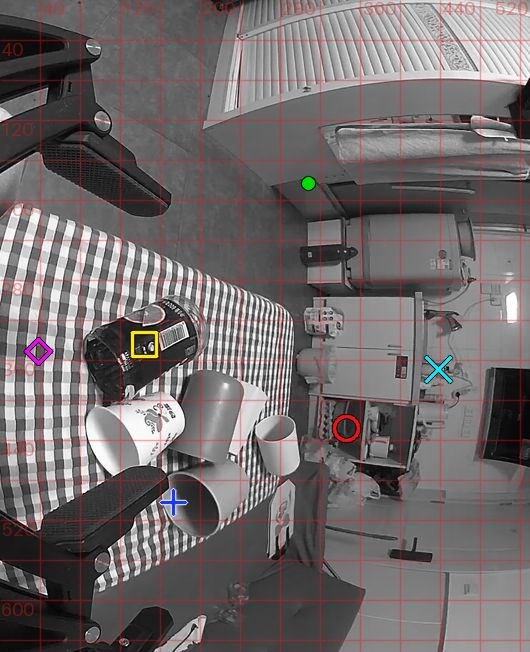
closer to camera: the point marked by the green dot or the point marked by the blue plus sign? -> point marked by the blue plus sign
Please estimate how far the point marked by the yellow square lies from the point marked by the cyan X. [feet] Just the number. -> 7.0
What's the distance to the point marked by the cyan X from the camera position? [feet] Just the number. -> 6.1
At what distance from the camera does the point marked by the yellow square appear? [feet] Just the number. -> 0.8
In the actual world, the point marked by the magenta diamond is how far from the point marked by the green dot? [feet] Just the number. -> 5.6
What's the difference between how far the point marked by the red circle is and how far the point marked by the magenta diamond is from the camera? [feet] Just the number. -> 6.4
